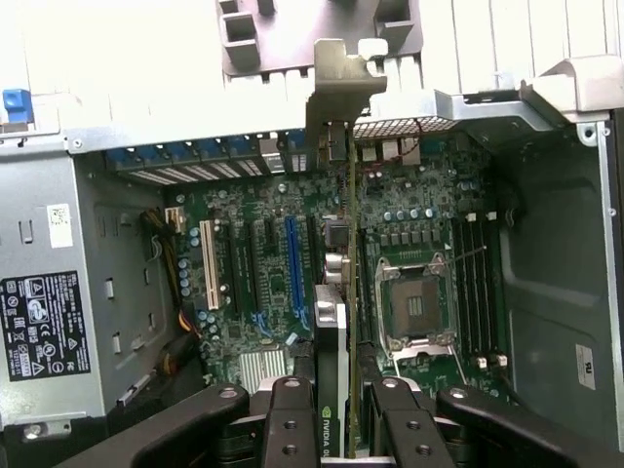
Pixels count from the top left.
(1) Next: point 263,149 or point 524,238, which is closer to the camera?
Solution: point 263,149
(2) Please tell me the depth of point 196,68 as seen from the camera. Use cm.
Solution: roughly 39.3 centimetres
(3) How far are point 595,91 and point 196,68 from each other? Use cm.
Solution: roughly 34.4 centimetres
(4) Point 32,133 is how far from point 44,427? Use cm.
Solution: roughly 18.3 centimetres
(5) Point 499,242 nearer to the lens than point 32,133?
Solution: nope
